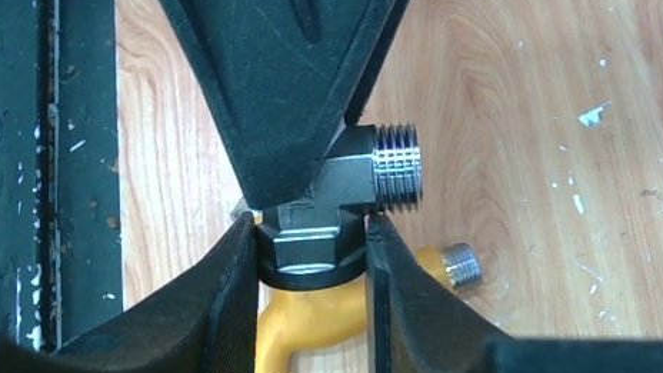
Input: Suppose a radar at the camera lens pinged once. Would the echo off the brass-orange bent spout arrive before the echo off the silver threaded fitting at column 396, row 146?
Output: No
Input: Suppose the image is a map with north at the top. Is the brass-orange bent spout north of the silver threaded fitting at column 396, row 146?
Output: No
